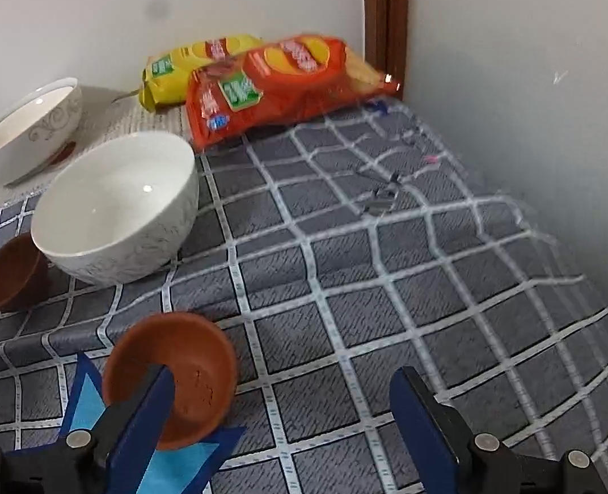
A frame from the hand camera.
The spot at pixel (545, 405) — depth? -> 14.4 centimeters.
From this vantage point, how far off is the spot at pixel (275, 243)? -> 21.2 centimeters.
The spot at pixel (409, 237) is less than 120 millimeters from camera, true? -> Nope.
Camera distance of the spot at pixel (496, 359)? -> 16.6 centimeters.
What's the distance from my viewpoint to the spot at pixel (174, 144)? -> 23.0 centimeters.
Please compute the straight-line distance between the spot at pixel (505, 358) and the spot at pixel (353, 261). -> 10.8 centimeters.
